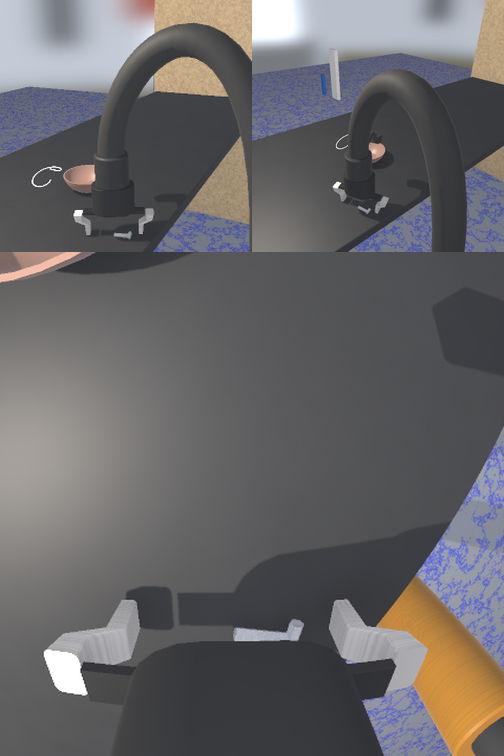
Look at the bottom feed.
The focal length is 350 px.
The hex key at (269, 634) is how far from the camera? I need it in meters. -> 0.17 meters
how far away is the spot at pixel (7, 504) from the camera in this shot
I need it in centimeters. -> 14 centimeters
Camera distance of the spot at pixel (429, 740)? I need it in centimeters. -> 151 centimeters
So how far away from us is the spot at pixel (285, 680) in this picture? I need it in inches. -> 4 inches
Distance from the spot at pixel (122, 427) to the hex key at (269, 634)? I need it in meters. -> 0.12 meters
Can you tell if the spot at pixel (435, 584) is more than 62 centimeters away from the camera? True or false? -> true
